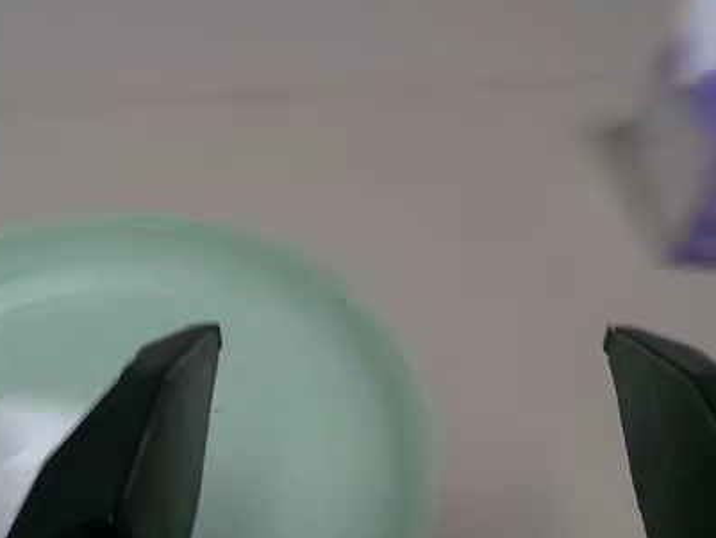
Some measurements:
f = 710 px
| mint green plate (x, y) | (311, 378) |
| pixel (536, 481) z-depth (inches) | 8.7 |
